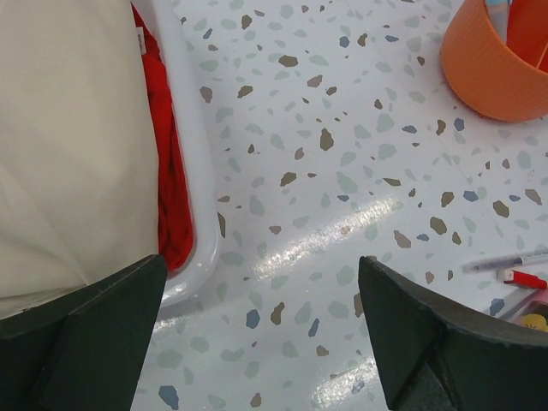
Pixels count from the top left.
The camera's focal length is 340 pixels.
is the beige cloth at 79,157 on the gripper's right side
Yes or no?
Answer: No
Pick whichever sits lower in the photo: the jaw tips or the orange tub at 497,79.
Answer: The jaw tips are lower in the photo.
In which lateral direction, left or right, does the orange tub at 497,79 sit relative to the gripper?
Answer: That's right.
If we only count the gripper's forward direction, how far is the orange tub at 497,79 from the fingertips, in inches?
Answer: I'd say 8.1 inches.
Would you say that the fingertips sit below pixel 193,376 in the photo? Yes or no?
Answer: No.
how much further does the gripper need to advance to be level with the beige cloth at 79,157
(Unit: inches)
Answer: 2.5 inches from the fingertips.
